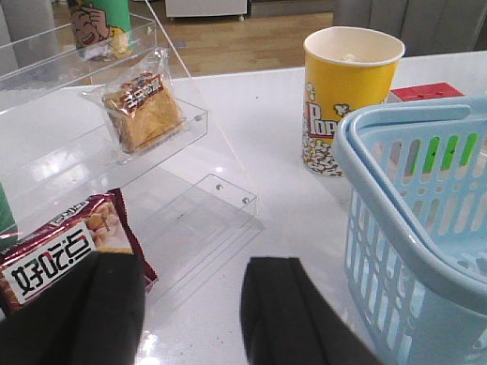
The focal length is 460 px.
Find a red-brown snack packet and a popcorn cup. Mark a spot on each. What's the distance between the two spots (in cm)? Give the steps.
Red-brown snack packet: pixel (93, 226), depth: about 42.2 cm
Popcorn cup: pixel (356, 48), depth: about 61.4 cm
Offset in the image plane: about 37.5 cm
Depth offset = 61.4 - 42.2 = 19.2 cm
Straight-line distance = sqrt(offset in the image plane^2 + depth offset^2) = sqrt(37.5^2 + 19.2^2) = 42.1 cm
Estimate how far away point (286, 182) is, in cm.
65.0
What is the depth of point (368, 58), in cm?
60.3
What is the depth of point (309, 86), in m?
0.596
